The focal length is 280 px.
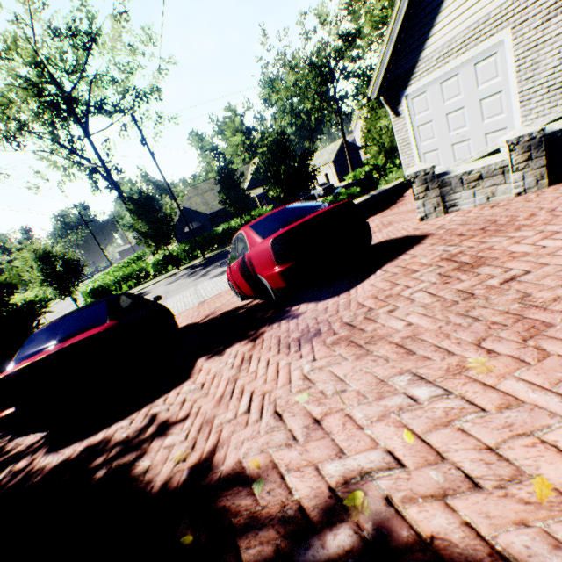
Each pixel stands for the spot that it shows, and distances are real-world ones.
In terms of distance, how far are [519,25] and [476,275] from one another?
25.5ft

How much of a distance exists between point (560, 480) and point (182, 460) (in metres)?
2.24

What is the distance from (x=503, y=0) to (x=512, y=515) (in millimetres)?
10158

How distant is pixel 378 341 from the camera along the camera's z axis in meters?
2.53

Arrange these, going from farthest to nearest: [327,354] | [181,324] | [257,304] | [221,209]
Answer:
1. [221,209]
2. [181,324]
3. [257,304]
4. [327,354]

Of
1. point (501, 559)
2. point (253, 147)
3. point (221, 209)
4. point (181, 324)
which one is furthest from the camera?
point (253, 147)

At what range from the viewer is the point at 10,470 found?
3.73m

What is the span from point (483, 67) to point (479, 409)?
972 cm

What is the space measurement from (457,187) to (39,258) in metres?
25.5

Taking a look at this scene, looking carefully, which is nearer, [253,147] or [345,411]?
[345,411]

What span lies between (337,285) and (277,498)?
3.20m

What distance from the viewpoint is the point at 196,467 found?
83.4 inches

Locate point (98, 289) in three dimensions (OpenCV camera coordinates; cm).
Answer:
(-1595, 73, 2459)

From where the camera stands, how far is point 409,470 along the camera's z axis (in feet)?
4.83

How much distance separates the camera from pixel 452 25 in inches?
300

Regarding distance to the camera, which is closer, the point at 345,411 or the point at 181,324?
the point at 345,411

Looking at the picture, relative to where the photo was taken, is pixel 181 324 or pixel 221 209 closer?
pixel 181 324

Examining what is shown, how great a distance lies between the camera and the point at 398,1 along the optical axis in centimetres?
796

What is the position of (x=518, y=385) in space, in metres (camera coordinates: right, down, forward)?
(1.40, 0.61, 1.66)

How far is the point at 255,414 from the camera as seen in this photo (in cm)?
235

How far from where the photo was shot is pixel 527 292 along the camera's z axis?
2.33 metres

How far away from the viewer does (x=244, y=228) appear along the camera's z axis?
17.0 ft

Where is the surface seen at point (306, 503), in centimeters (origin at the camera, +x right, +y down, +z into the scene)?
(14, 121, 153)
